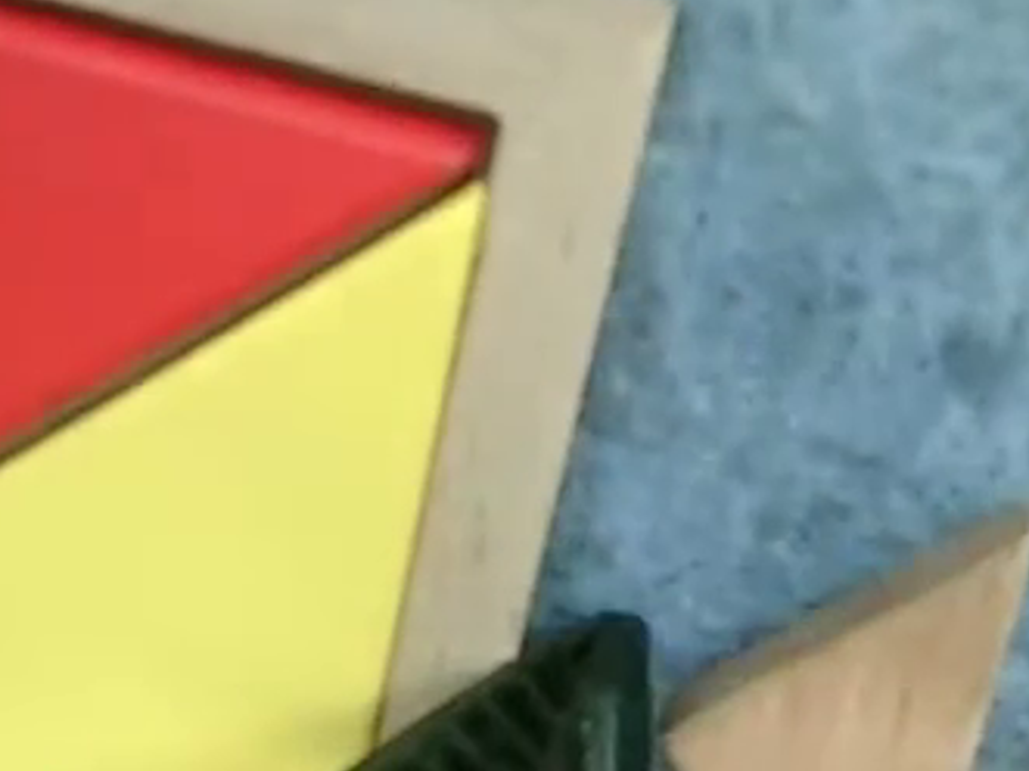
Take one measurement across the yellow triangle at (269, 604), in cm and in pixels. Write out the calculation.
Real span ~ 3.1 cm
Edge pixels: (102, 407), (371, 725)
Span in the image = sqrt((371 - 102)**2 + (725 - 407)**2) = 417 px
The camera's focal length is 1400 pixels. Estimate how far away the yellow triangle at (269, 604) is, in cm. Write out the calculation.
Depth = focal length * real span / span in the image = 1400 * 3.1 / 417 = 10.4 cm
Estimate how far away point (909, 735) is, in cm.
10.8
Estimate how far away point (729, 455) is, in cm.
11.1
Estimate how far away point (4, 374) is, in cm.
9.9
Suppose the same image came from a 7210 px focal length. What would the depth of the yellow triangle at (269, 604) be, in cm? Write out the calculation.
Depth = focal length * real span / span in the image = 7210 * 3.1 / 417 = 53.6 cm
